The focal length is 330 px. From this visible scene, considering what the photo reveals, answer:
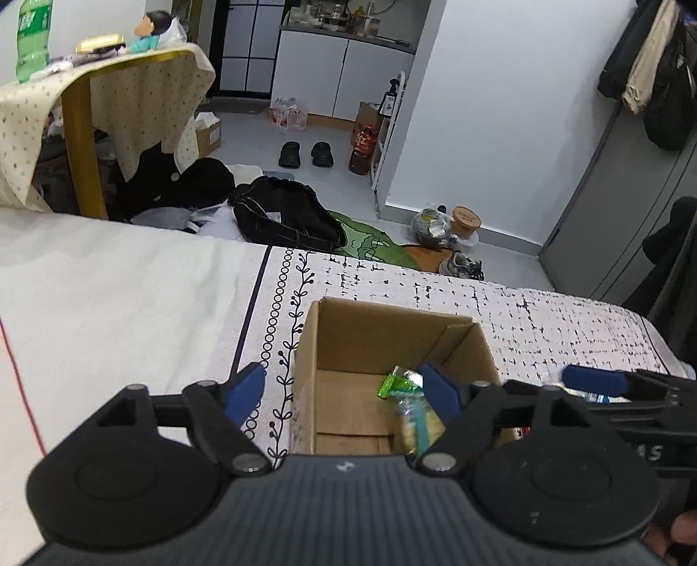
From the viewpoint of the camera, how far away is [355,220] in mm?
1409

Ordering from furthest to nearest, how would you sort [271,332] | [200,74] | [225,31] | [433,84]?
[225,31], [433,84], [200,74], [271,332]

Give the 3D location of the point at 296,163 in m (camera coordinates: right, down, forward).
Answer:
(-0.259, -0.677, 1.634)

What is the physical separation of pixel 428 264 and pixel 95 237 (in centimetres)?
113.3

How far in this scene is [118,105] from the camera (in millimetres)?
680

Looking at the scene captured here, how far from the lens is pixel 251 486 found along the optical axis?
5.1cm

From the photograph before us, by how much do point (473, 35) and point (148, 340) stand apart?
1.336m

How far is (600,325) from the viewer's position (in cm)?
45.6

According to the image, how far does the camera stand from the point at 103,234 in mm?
395

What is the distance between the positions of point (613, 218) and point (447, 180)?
80.1cm

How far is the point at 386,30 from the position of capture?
198.7cm

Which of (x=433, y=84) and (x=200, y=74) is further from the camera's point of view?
(x=433, y=84)

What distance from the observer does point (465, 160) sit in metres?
1.246

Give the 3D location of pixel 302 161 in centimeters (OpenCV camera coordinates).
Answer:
(-23.6, -73.0, 173.3)

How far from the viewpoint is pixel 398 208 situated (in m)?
1.417

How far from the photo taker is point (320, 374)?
319 mm

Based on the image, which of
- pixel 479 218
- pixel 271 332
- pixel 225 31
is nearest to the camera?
pixel 271 332

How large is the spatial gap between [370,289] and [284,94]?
2266 millimetres

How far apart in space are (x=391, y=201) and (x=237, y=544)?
146.5 cm

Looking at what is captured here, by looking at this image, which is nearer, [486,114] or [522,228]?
[486,114]

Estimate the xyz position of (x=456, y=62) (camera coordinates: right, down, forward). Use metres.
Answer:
(0.423, -0.859, 0.946)

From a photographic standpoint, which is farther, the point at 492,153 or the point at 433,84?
the point at 492,153

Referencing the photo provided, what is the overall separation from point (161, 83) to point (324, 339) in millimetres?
862
